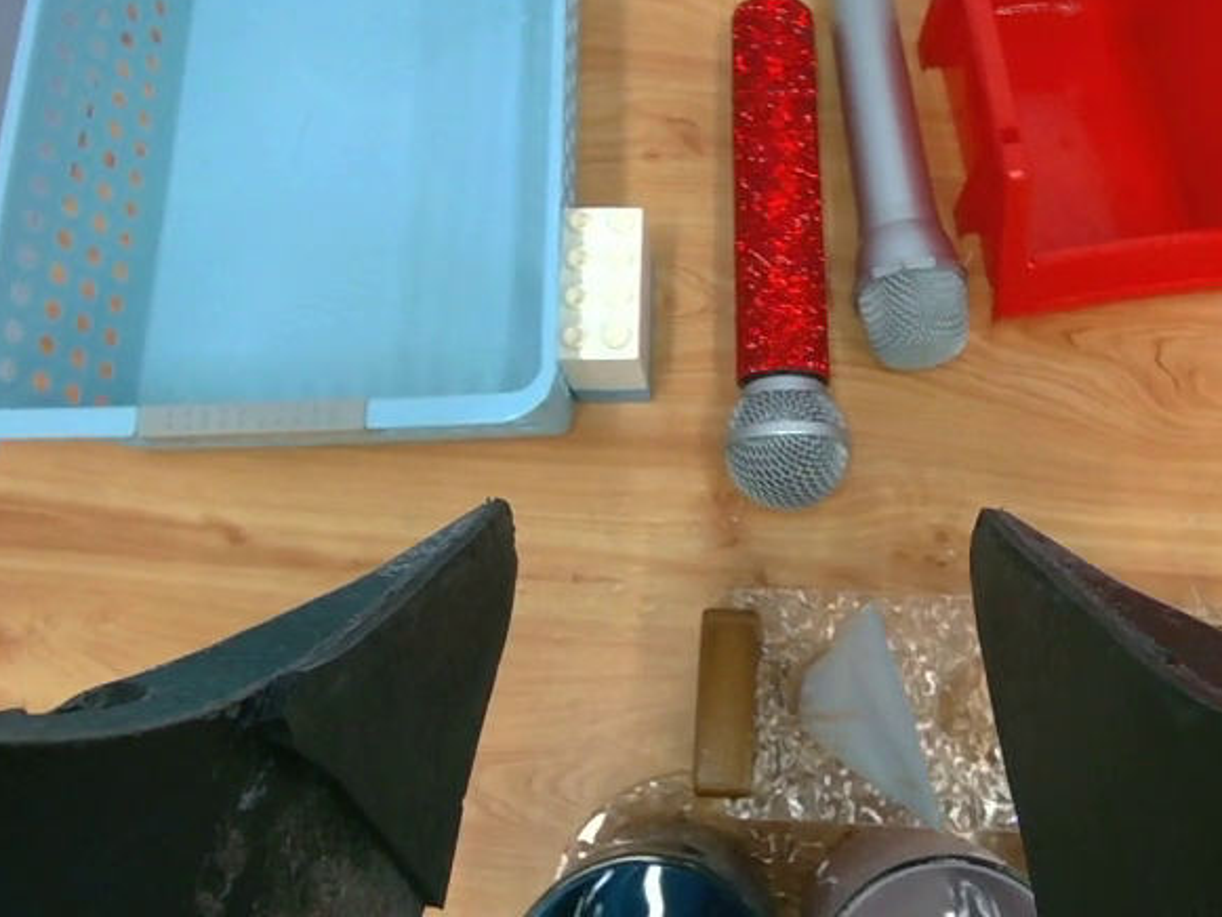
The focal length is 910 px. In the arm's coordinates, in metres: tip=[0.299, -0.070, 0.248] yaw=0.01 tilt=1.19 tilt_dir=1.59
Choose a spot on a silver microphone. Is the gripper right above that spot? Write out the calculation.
Silver microphone: pixel (909, 270)
Going straight down, the gripper lands at: (743, 615)
Gap right in the picture ~ 0.064 m
Gap up in the picture ~ 0.139 m
Picture right, in the arm's axes = (cos(yaw), sin(yaw)) = (cos(0.01), sin(0.01)) = (1.000, 0.010)
Picture up, in the arm's axes = (-sin(yaw), cos(yaw)) = (-0.010, 1.000)
Move = gap right * picture right + gap up * picture up = 0.064 * (1.000, 0.010) + 0.139 * (-0.010, 1.000) = (0.063, 0.140) m
Target = tip + move = (0.299, -0.070) + (0.063, 0.140) = (0.362, 0.070) m
Length of the move = sqrt(0.063**2 + 0.140**2) = 0.154 m
Lined up (within 0.02 m)? 0.154 >= 0.02, so no
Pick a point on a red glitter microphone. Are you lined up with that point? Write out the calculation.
Red glitter microphone: pixel (787, 428)
Going straight down, the gripper lands at: (743, 615)
Gap right in the picture ~ 0.016 m
Gap up in the picture ~ 0.072 m
Picture right, in the arm's axes = (cos(yaw), sin(yaw)) = (cos(0.01), sin(0.01)) = (1.000, 0.010)
Picture up, in the arm's axes = (-sin(yaw), cos(yaw)) = (-0.010, 1.000)
Move = gap right * picture right + gap up * picture up = 0.016 * (1.000, 0.010) + 0.072 * (-0.010, 1.000) = (0.015, 0.072) m
Target = tip + move = (0.299, -0.070) + (0.015, 0.072) = (0.314, 0.002) m
Length of the move = sqrt(0.015**2 + 0.072**2) = 0.074 m
Lined up (within 0.02 m)? 0.074 >= 0.02, so no
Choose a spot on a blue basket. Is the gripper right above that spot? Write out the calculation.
Blue basket: pixel (266, 276)
Going straight down, the gripper lands at: (743, 615)
Gap right in the picture ~ -0.219 m
Gap up in the picture ~ 0.154 m
Picture right, in the arm's axes = (cos(yaw), sin(yaw)) = (cos(0.01), sin(0.01)) = (1.000, 0.010)
Picture up, in the arm's axes = (-sin(yaw), cos(yaw)) = (-0.010, 1.000)
Move = gap right * picture right + gap up * picture up = -0.219 * (1.000, 0.010) + 0.154 * (-0.010, 1.000) = (-0.221, 0.152) m
Target = tip + move = (0.299, -0.070) + (-0.221, 0.152) = (0.078, 0.082) m
Length of the move = sqrt((-0.221)**2 + 0.152**2) = 0.268 m
Lined up (within 0.02 m)? 0.268 >= 0.02, so no
